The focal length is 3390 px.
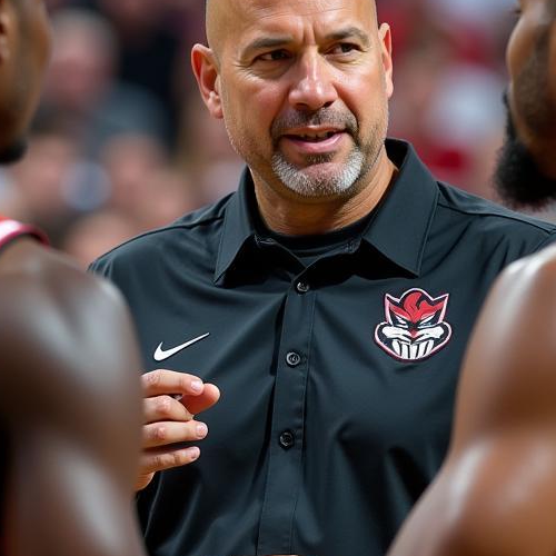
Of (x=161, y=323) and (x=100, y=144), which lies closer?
(x=161, y=323)

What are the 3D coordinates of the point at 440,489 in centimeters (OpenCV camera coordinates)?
(21, 28, 446)

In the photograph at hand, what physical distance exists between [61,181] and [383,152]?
7940 mm

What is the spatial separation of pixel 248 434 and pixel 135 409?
7.89 ft

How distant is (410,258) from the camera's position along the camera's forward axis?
22.3ft

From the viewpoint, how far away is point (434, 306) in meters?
6.65

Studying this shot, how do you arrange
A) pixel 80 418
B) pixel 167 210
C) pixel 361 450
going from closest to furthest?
pixel 80 418 → pixel 361 450 → pixel 167 210

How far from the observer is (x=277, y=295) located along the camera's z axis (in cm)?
689

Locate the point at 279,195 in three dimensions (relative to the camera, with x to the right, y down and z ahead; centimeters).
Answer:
(0, -17, 716)

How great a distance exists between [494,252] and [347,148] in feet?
1.43

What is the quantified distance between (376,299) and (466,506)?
239 centimetres

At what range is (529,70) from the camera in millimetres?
5079

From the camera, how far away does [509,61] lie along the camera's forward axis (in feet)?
16.9

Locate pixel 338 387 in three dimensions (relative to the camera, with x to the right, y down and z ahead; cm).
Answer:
(12, 21, 651)

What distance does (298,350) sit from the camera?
6.64 meters

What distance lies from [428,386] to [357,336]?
0.25 metres

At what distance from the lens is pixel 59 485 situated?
4.00 metres

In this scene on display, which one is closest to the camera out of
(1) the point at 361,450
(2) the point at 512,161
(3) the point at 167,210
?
(2) the point at 512,161

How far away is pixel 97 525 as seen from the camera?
3998 mm

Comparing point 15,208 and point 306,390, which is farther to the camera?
point 15,208

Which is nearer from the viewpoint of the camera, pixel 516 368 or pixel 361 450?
pixel 516 368

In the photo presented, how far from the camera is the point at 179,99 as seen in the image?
16.9 m

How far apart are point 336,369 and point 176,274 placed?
69 centimetres
